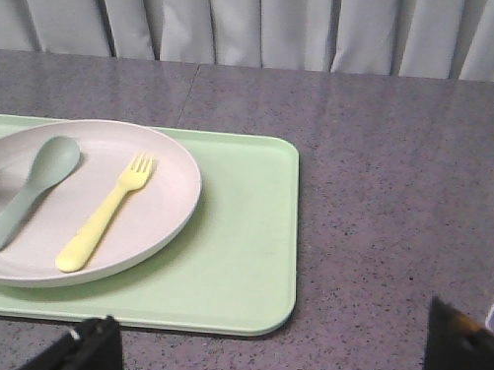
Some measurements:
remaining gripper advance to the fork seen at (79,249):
260 mm
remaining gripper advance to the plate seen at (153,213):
317 mm
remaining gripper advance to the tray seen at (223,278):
244 mm
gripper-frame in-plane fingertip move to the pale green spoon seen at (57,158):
Left by 209 mm, then down by 47 mm
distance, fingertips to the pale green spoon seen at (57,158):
434 mm
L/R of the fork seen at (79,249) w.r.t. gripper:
Left
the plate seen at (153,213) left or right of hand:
Left
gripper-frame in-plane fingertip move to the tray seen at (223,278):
Left by 35 mm, then down by 111 mm
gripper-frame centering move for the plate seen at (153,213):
Left by 104 mm, then down by 82 mm
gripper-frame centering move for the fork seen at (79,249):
Left by 151 mm, then down by 93 mm
